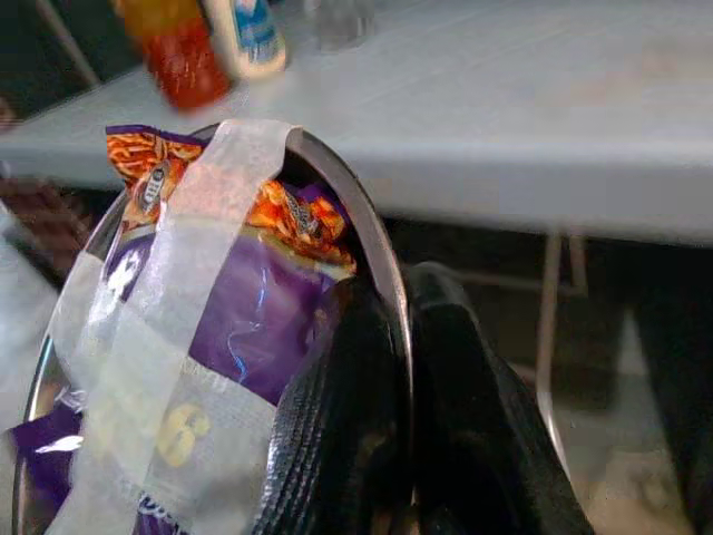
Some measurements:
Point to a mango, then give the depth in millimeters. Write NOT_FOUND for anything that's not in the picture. NOT_FOUND
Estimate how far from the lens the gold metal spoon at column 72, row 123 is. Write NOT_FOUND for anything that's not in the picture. NOT_FOUND
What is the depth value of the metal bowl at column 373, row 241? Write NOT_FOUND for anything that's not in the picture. 95 mm
